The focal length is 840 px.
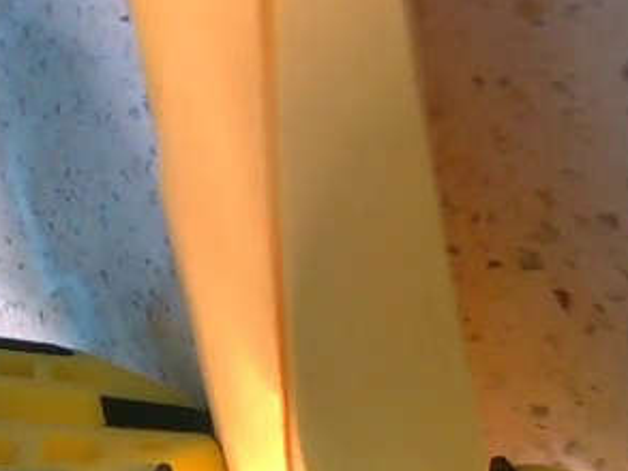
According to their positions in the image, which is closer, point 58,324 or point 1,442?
point 1,442

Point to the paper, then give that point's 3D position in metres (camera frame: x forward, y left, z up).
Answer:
[275, 99], at (0.107, 0.005, 0.018)

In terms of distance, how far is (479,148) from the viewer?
0.10 meters

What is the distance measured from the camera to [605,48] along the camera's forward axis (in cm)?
8.1

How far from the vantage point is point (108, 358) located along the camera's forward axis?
0.650 ft

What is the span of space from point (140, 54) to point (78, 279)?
0.07 metres

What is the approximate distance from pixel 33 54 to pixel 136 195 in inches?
1.62

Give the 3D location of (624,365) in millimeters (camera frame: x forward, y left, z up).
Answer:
(92, -34, -14)

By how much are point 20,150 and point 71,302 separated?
38 millimetres

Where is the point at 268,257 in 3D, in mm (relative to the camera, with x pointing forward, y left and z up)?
(122, 7, -3)

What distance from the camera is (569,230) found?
9.1 cm

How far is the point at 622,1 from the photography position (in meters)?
0.08

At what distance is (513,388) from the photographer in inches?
4.16

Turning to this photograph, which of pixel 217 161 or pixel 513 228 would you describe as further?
pixel 217 161

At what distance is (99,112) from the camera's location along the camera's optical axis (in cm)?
16.1

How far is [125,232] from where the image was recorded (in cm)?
17.0

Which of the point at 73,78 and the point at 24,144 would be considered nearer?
the point at 73,78

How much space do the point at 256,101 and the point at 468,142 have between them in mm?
31
